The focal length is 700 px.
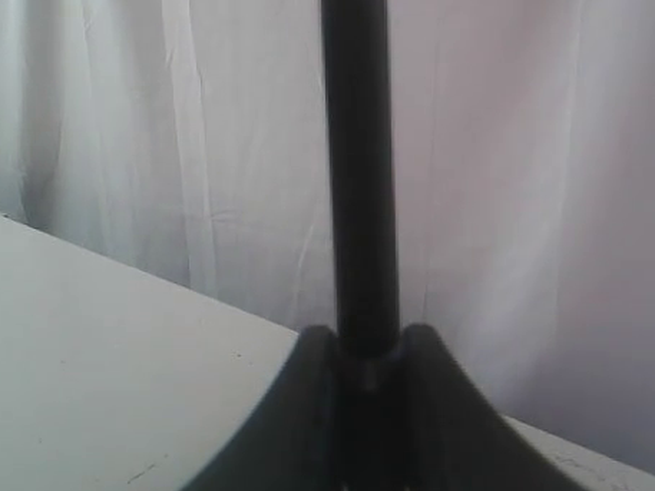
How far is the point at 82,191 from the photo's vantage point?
130.3cm

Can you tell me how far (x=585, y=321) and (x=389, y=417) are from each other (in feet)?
2.134

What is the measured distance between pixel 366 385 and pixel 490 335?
71.0 cm

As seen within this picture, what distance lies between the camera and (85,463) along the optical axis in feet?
2.122

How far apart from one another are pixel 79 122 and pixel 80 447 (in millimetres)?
733

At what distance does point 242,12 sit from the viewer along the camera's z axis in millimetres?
905

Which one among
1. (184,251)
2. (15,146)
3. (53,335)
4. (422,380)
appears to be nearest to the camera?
(422,380)

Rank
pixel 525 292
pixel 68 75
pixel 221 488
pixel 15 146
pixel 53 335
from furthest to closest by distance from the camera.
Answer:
pixel 15 146
pixel 68 75
pixel 53 335
pixel 525 292
pixel 221 488

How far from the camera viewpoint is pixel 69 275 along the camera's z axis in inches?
40.38

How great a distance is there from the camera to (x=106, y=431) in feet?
2.258

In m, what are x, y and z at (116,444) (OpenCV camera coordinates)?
(-0.191, 0.180, 0.670)

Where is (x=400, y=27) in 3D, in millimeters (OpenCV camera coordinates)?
(79, -236, 750)

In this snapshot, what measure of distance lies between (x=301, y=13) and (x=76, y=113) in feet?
1.893

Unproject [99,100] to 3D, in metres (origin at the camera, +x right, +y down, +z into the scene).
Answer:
(-0.380, -0.243, 1.186)

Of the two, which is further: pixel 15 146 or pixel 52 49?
pixel 15 146

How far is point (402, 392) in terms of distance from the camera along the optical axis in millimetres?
103

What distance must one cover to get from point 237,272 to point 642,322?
0.590m

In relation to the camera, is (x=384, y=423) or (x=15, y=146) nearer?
(x=384, y=423)

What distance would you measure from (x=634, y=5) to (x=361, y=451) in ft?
1.938

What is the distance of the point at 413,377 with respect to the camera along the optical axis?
0.100 metres

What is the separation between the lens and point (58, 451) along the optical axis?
66.2 cm

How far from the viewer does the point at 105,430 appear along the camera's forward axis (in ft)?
2.265

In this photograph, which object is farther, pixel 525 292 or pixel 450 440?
pixel 525 292
